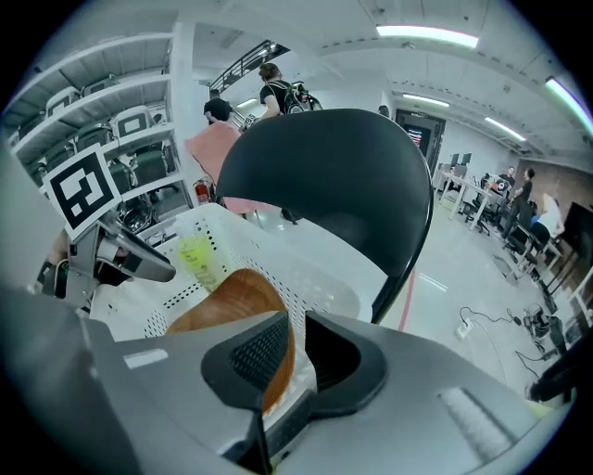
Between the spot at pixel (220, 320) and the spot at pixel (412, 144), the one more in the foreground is the spot at pixel (412, 144).
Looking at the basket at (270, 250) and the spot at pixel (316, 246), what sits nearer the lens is the basket at (270, 250).
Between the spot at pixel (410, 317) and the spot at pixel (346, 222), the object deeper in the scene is the spot at pixel (410, 317).
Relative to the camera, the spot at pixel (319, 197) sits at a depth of 19.2 centimetres.
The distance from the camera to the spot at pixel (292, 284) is 18.4 centimetres.
